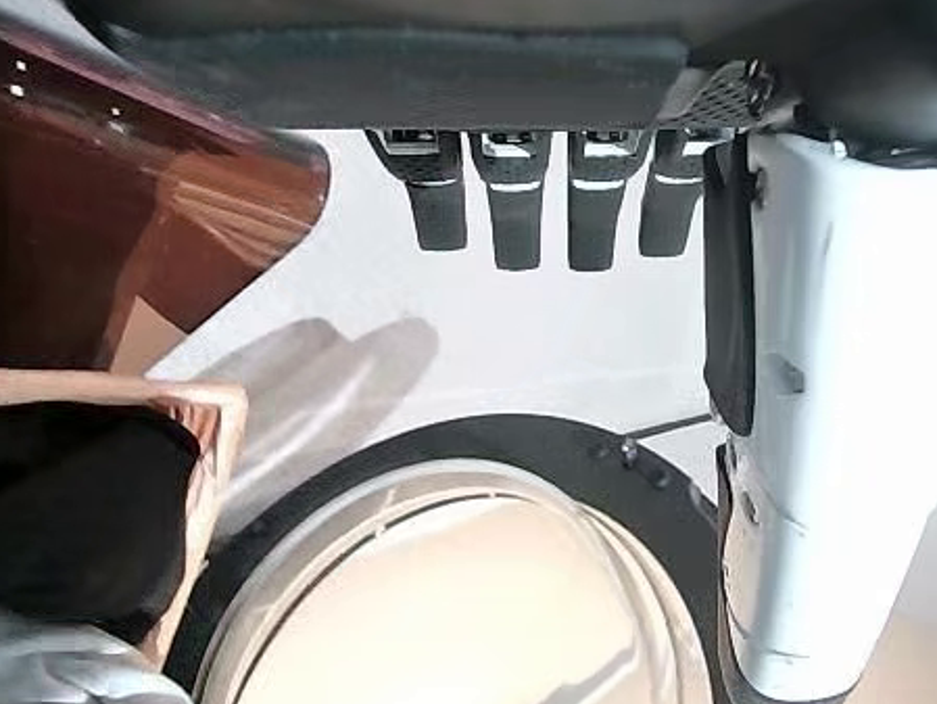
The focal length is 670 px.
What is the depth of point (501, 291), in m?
0.923
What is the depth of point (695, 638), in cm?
38.1
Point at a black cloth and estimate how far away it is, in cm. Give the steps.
Pixel: (44, 508)
Opposite edges: (30, 617), (38, 404)
Span in the image = √((38 − 30)² + (617 − 404)²) = 213 px
True span ≈ 7.2 cm
Distance from the camera = focal length × true span / span in the image = 670 × 7.2 / 213 = 22.6 cm
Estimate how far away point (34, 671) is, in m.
0.224
